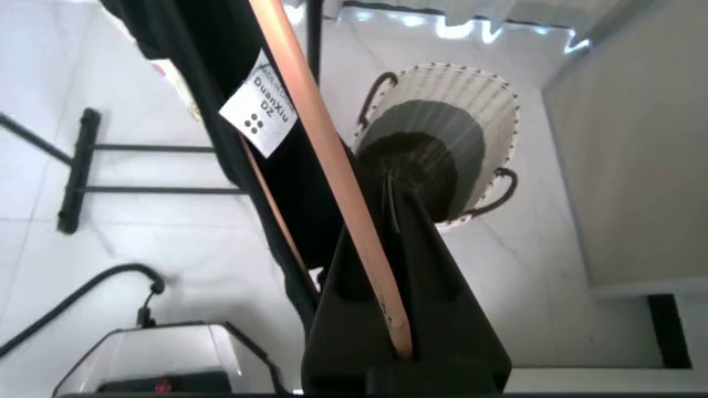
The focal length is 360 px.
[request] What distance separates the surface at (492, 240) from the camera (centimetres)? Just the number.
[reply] 119.9
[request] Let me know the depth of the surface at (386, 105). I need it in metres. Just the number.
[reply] 0.887
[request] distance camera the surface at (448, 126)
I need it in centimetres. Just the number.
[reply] 105.6
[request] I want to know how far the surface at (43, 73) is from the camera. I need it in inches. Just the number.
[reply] 46.5
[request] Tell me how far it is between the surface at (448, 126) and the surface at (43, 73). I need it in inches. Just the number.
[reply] 52.9
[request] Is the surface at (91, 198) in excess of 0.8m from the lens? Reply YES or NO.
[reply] YES
